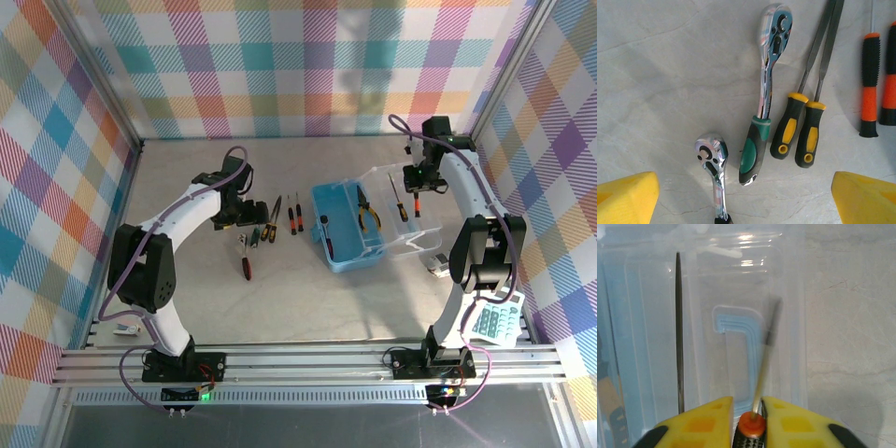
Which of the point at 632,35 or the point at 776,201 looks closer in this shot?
the point at 632,35

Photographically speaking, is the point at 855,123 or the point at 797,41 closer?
the point at 797,41

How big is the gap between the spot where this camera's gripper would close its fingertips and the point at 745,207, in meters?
0.11

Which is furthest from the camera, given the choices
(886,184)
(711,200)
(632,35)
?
(711,200)

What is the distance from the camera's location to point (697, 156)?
0.17m

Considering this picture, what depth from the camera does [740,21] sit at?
0.15 meters

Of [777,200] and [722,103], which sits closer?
[722,103]

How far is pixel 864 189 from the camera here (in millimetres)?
70

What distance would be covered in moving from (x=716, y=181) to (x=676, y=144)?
4.8 centimetres

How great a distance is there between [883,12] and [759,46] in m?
0.12

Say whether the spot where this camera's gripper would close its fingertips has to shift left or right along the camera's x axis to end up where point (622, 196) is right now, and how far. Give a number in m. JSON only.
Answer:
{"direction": "left", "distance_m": 0.046}

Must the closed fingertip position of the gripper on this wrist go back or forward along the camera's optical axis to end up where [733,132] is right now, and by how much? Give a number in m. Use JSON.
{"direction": "forward", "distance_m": 0.075}

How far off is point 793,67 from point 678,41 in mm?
100

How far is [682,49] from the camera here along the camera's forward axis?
0.490ft

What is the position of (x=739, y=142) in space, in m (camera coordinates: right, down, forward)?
(-0.004, 0.027, 0.171)

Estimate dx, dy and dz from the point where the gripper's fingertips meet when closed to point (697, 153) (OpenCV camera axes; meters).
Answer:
(-0.040, 0.000, 0.062)

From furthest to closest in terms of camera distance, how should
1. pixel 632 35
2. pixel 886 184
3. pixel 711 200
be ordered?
pixel 711 200 → pixel 632 35 → pixel 886 184

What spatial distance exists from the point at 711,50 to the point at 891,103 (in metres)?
0.17

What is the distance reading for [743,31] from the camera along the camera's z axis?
0.500 feet

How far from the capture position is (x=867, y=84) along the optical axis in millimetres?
166

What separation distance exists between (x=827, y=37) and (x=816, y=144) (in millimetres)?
95

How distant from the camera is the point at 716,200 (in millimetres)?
169

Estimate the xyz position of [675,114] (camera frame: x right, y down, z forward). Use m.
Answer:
(-0.059, 0.002, 0.159)

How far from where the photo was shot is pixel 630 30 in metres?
0.14

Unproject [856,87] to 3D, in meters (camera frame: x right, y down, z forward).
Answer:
(0.109, -0.024, 0.175)

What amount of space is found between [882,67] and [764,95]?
0.12 meters

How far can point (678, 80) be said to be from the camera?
153mm
